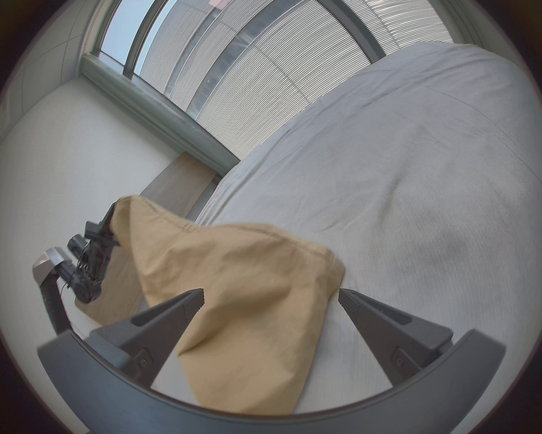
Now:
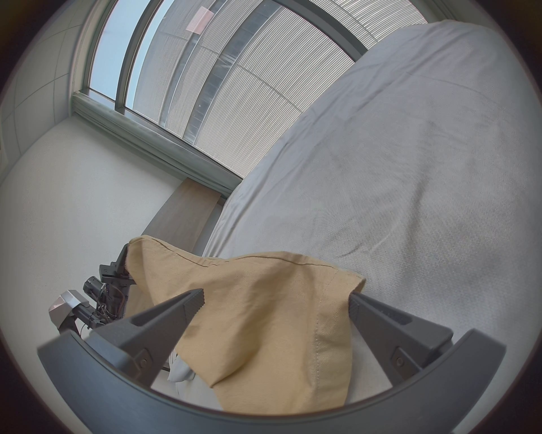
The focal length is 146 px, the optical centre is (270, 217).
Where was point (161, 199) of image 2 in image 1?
[156, 170]
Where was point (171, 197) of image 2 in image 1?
[167, 169]
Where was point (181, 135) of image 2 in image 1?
[185, 108]
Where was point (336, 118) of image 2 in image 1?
[339, 113]
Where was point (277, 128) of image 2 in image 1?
[283, 115]
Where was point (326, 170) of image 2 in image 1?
[319, 157]
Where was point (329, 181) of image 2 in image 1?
[320, 167]
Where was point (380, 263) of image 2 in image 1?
[352, 238]
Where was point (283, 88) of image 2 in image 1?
[296, 77]
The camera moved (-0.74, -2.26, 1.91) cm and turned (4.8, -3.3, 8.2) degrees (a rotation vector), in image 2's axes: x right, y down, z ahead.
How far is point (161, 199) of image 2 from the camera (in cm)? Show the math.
Match in image 1: (156, 170)
Lens distortion: too large to triangulate
Depth: about 112.1 cm
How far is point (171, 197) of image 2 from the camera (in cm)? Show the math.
Match in image 1: (167, 169)
Lens distortion: too large to triangulate
Depth: about 112.3 cm
